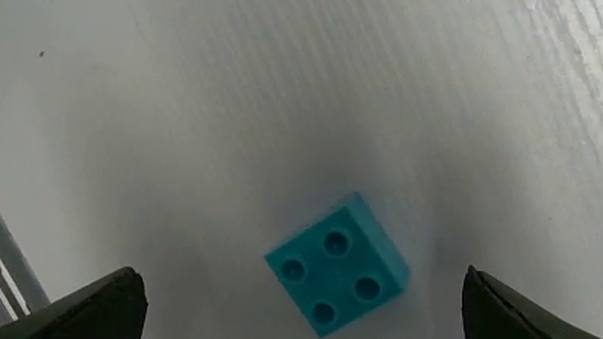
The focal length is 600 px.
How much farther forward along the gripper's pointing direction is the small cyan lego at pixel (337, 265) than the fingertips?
0.7 inches
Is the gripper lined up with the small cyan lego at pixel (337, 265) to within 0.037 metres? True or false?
True
